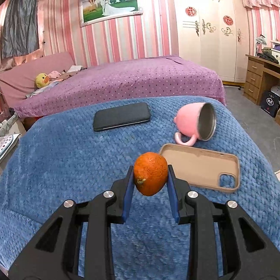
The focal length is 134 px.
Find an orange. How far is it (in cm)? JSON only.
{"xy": [150, 173], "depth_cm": 9.7}
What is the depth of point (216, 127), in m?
0.28
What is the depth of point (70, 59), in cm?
215.9
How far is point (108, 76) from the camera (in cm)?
97.5
